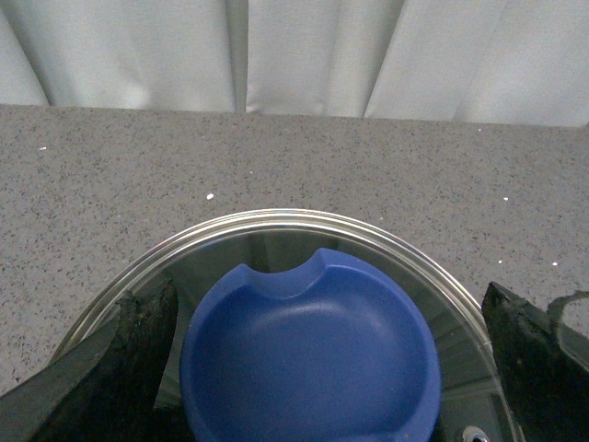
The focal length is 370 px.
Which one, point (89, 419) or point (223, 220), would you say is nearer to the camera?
point (89, 419)

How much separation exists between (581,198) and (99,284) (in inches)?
16.14

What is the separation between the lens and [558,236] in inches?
11.95

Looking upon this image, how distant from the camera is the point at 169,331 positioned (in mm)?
95

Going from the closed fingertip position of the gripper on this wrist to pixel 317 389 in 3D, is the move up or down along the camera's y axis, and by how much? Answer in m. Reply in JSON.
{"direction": "down", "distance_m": 0.019}

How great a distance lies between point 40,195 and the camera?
0.287 metres

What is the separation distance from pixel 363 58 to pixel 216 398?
338 mm

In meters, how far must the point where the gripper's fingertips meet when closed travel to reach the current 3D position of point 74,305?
0.199

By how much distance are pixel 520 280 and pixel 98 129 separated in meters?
0.382

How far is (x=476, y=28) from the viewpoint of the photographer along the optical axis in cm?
31.0

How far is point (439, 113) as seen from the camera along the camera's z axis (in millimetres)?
389

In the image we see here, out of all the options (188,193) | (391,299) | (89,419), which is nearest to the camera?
(89,419)

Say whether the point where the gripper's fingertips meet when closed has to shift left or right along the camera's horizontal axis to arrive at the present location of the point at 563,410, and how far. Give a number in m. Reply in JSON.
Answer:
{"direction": "right", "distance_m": 0.044}

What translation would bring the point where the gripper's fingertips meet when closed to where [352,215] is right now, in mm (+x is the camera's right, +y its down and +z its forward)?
(37, -27, 193)

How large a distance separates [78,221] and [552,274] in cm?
36.1

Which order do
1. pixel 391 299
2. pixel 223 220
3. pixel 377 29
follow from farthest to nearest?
pixel 377 29
pixel 223 220
pixel 391 299

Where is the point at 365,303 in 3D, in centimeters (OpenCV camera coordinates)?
(1.8, 1.9, 9.0)

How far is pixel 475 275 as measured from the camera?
0.270 meters

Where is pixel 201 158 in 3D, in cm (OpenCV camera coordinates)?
(-8.3, -6.0, 32.6)

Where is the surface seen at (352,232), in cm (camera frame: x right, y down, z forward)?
(2.5, 0.3, 15.8)

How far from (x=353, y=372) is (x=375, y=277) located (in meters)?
0.023

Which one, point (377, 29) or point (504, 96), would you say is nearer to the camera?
point (377, 29)

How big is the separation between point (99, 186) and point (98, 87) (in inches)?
4.97

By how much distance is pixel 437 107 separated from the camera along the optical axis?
38.1cm

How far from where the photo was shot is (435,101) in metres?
0.374

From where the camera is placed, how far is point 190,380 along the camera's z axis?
3.10 inches

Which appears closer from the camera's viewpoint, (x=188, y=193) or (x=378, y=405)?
(x=378, y=405)
